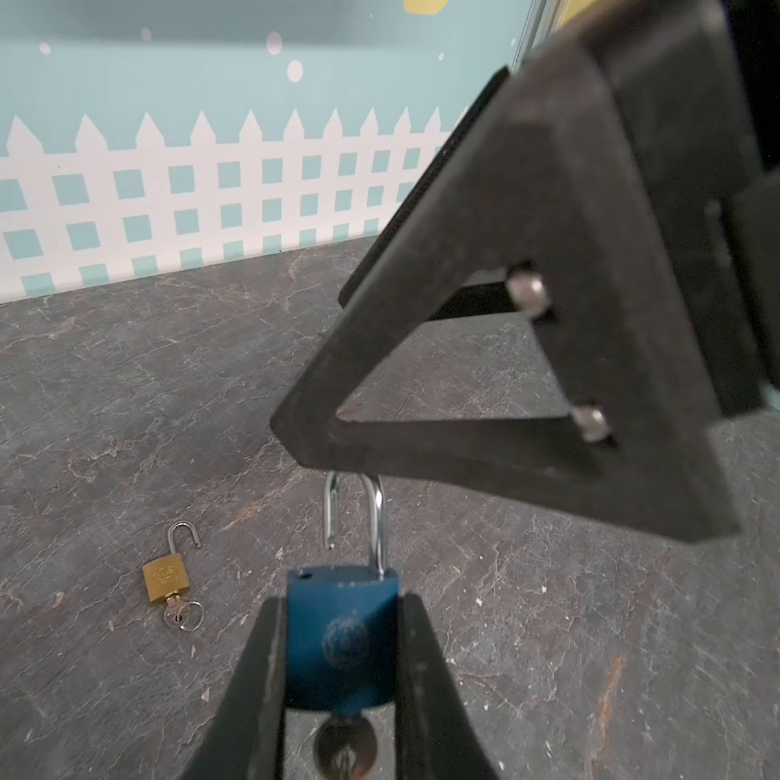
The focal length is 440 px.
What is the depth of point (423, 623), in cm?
8.4
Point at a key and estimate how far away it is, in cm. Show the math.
Position in the image: (346, 743)
Endpoints: (313, 747), (378, 747)
Apparent span = 378 - 313 = 65 px
Real span ≈ 1.3 cm
Distance from the camera = focal length * real span / apparent span = 440 * 1.3 / 65 = 8.8 cm
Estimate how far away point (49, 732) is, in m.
0.233
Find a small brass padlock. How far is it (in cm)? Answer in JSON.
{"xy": [166, 577], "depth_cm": 28.4}
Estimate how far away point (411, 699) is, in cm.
6.7
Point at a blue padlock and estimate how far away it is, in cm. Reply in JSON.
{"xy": [341, 642], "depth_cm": 9.0}
